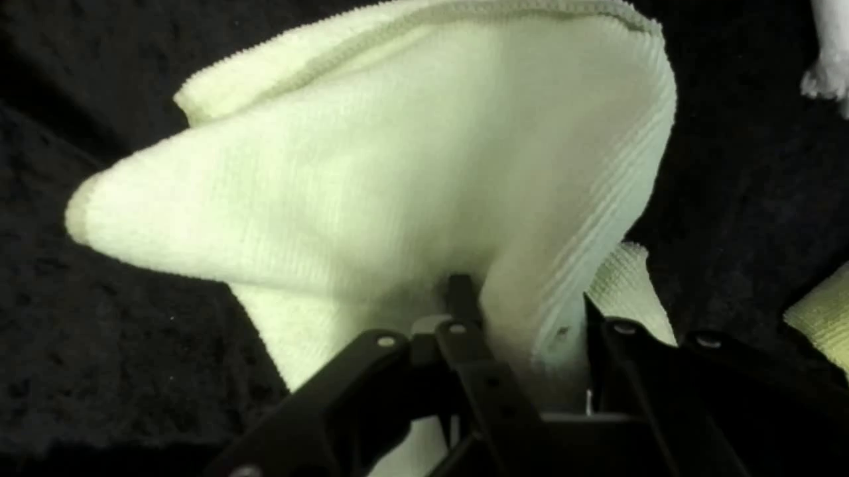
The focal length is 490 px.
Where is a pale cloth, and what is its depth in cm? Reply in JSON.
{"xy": [412, 179], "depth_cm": 15.4}
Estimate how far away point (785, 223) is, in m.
0.191
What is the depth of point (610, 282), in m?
0.162
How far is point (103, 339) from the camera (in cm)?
20.1
